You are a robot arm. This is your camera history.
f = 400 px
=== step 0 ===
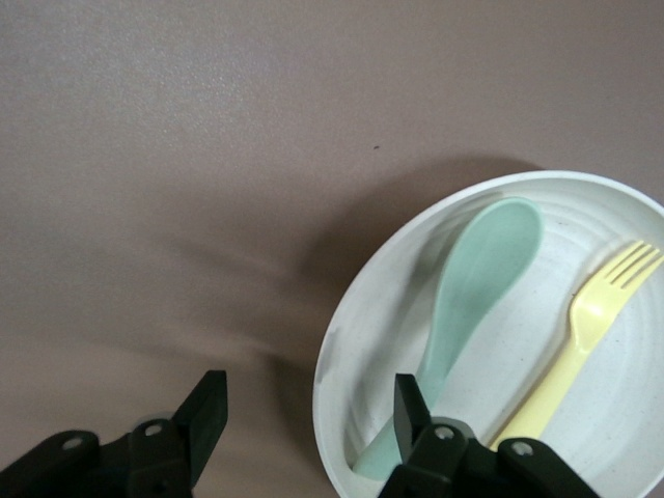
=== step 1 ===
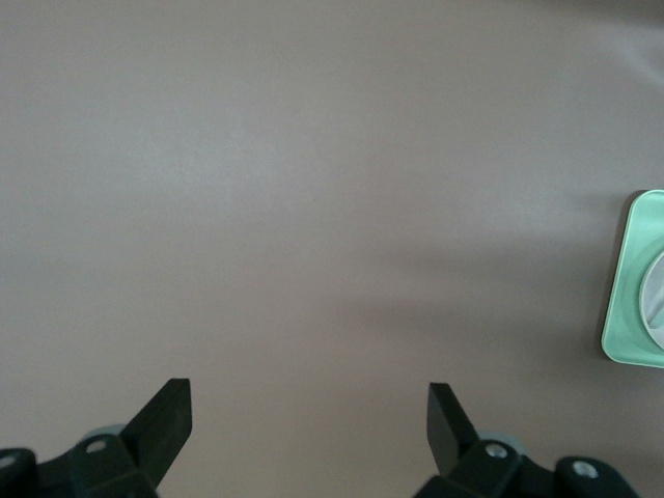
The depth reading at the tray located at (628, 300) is six hundred seven millimetres.
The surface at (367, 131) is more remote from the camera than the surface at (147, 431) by four hundred sixty-five millimetres.
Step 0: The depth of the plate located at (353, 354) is one hundred eighty-nine millimetres.
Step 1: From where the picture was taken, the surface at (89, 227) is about five hundred ninety-one millimetres away.
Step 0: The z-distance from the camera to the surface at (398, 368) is one hundred ninety-nine millimetres.
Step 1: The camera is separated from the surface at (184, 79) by five hundred seventy-one millimetres.
